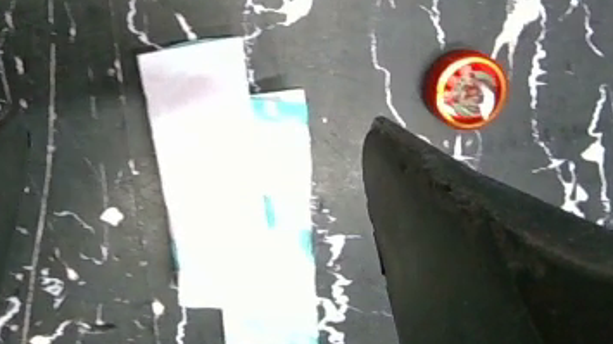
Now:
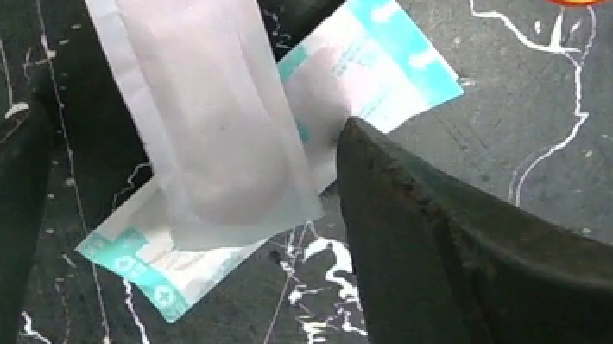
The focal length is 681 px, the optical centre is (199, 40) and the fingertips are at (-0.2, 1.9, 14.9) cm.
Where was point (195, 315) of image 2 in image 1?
out of view
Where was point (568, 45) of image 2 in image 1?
[466, 155]
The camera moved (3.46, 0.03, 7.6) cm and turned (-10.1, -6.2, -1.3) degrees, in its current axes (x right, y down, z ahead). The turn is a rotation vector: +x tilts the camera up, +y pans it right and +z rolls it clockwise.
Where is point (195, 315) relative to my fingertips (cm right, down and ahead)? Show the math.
Match in image 1: out of view, so can't triangulate
Estimated depth ≈ 16.9 cm
Right of the camera = (x − centre x) × depth / focal length = (195 − 199) × 16.9 / 681 = -0.1 cm
Down from the camera = (y − centre y) × depth / focal length = (315 − 40) × 16.9 / 681 = 6.8 cm
From the fingertips = (right, down, depth) − fingertips = (-0.1, 6.8, 16.9) − (-0.2, 1.9, 14.9) = (0.1, 4.9, 2.0) cm
Would the fingertips close on that exact spot? no
